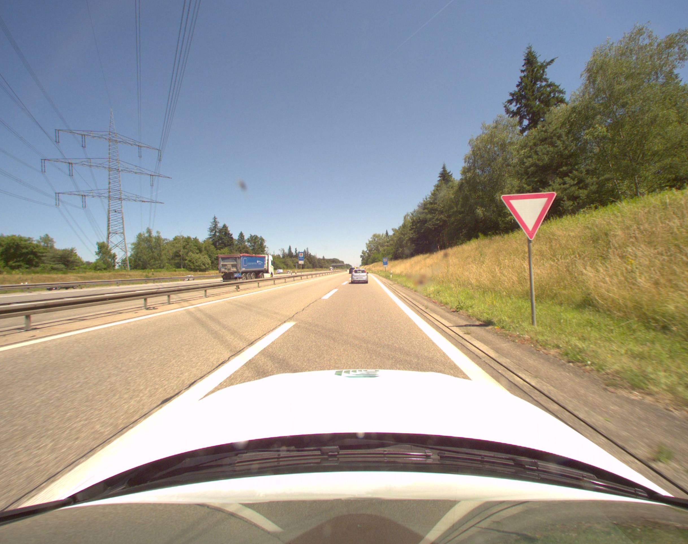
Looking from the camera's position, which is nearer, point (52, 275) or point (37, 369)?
point (37, 369)

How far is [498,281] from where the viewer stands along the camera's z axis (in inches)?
444

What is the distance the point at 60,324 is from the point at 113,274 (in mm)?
82245

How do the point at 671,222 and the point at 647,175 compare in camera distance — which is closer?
the point at 671,222

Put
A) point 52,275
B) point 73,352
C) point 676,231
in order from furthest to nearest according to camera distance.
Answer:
point 52,275, point 676,231, point 73,352

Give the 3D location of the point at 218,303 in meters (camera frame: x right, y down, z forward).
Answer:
(-6.00, 1.48, 13.45)

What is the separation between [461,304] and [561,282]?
107 inches

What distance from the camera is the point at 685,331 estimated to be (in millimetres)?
4179

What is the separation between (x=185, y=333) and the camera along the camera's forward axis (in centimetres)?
707

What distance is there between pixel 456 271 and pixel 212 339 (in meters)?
14.4

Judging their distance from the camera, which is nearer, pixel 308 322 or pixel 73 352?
pixel 73 352

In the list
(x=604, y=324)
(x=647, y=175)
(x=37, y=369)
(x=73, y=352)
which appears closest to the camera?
(x=37, y=369)

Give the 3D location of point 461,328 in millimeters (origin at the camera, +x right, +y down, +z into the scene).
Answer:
(2761, 1309, 6362)

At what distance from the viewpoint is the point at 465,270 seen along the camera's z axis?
1617 centimetres

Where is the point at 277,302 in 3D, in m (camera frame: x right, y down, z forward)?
(-3.13, 1.42, 13.10)

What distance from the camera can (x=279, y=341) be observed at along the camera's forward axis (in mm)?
6001

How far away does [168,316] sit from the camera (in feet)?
32.7

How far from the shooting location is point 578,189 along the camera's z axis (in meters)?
17.6

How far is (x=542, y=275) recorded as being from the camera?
27.8 ft

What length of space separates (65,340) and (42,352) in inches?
42.4

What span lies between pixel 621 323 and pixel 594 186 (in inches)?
674

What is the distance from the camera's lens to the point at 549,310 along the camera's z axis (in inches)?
267

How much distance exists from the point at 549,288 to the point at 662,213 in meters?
4.38
